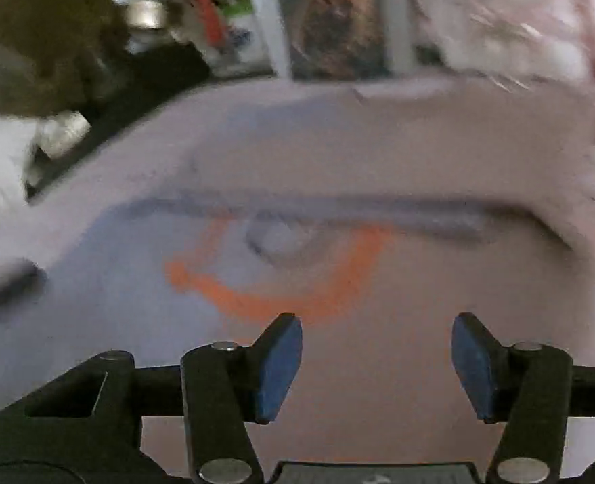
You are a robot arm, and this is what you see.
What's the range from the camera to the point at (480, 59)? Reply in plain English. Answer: In camera coordinates, the point at (480, 59) has a depth of 43.9 cm.
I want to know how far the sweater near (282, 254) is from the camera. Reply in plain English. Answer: The sweater near (282, 254) lies at roughly 30.8 cm from the camera.
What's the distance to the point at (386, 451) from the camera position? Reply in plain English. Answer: Looking through the camera, the point at (386, 451) is about 17.9 cm away.
